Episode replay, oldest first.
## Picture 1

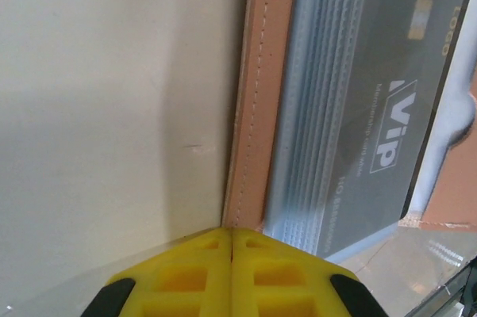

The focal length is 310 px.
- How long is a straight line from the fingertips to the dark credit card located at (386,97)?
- 0.063 m
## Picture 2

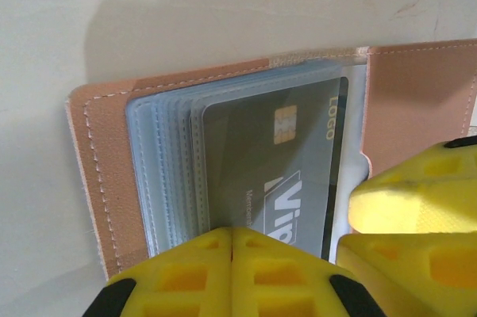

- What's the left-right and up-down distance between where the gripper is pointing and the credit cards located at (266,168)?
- right 0.010 m; up 0.021 m
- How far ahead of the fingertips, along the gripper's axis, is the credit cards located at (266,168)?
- 0.010 m
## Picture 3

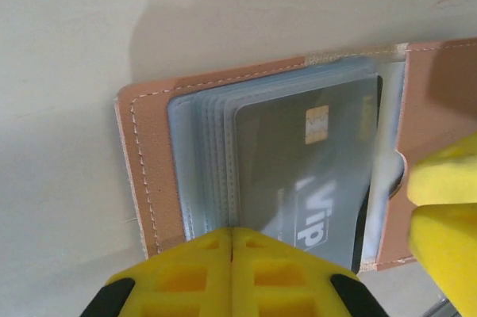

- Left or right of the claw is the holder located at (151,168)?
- left
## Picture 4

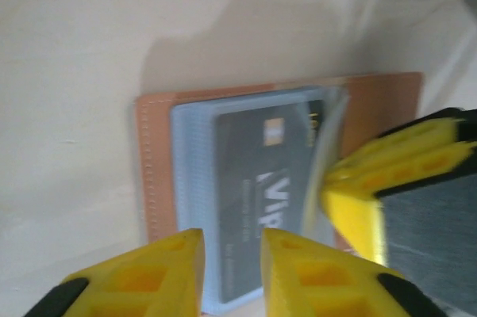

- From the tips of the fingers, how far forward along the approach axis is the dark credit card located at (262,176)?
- 0.038 m
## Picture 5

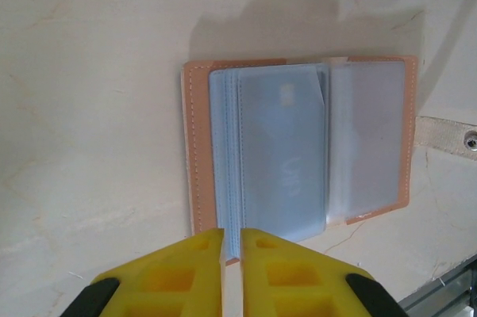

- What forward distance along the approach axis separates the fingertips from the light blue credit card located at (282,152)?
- 0.066 m
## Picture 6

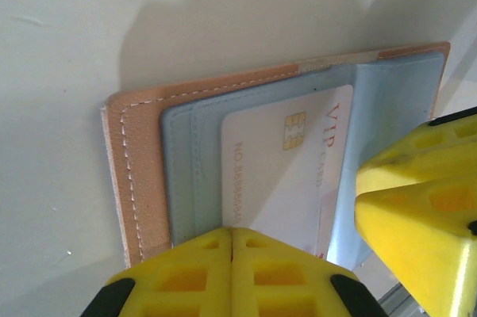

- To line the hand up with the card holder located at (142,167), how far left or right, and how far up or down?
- left 0.022 m; up 0.031 m
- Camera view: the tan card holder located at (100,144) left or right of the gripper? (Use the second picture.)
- left
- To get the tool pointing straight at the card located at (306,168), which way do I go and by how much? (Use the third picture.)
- right 0.022 m; up 0.020 m
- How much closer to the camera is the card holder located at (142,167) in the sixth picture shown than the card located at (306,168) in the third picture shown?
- 0.020 m
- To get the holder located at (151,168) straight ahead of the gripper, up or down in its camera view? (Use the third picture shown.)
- up
